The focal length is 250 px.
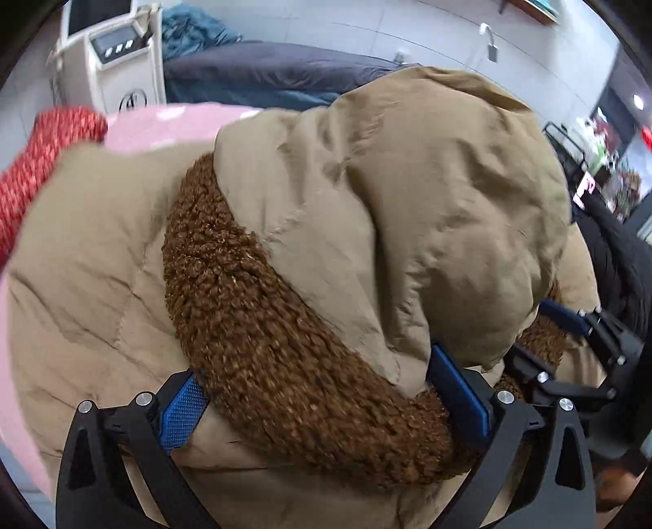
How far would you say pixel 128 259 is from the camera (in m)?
0.102

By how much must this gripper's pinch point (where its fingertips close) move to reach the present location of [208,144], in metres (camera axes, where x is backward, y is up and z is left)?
(-0.038, 0.140, 0.096)

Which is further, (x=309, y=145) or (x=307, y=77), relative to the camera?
(x=307, y=77)

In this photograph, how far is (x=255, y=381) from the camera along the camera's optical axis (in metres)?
0.064

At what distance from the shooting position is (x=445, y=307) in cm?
8.0

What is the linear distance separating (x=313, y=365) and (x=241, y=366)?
22 mm

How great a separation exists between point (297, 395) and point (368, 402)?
0.020 meters

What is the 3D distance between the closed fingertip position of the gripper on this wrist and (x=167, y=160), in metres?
0.166

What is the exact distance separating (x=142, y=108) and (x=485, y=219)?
651 millimetres

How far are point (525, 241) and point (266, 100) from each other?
1.053 m

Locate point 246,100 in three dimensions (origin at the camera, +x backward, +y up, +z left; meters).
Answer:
(-0.833, 0.730, 0.336)

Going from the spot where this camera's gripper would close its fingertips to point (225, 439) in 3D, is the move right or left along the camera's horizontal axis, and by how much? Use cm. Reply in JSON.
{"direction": "left", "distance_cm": 3.5}

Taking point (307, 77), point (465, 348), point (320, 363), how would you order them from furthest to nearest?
point (307, 77)
point (465, 348)
point (320, 363)

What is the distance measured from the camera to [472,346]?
0.086 meters

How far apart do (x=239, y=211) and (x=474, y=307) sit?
0.298 ft

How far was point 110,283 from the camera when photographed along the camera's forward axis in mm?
92

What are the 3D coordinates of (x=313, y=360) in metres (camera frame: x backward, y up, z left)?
(-0.065, -0.024, 0.004)

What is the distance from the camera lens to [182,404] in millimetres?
66

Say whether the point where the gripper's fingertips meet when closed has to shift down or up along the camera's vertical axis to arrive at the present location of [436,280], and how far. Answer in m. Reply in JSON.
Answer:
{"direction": "up", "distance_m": 0.032}

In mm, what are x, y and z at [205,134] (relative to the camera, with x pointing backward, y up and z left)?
(-309, 213, 184)

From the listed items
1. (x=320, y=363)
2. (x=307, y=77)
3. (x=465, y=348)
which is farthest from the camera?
(x=307, y=77)

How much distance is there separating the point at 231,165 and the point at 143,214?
6.8 cm

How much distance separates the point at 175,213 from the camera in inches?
3.85

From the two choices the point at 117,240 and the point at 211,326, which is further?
the point at 117,240

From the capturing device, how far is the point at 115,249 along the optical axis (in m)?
0.099

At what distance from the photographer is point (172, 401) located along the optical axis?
2.48 inches

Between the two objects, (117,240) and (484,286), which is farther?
(117,240)
